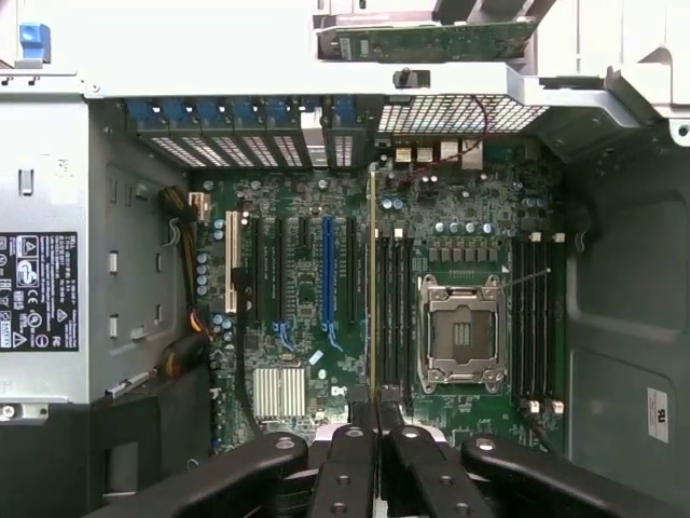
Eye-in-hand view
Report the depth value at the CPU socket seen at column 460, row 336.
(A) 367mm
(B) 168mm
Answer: A
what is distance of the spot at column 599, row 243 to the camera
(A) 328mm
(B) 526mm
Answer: A
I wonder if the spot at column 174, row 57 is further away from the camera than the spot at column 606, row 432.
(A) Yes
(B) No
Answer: A
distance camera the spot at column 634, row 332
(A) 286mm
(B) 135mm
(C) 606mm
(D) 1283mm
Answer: A
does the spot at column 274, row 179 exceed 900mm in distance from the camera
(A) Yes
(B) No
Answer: B
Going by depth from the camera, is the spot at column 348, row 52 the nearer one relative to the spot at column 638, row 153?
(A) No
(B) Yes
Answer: A
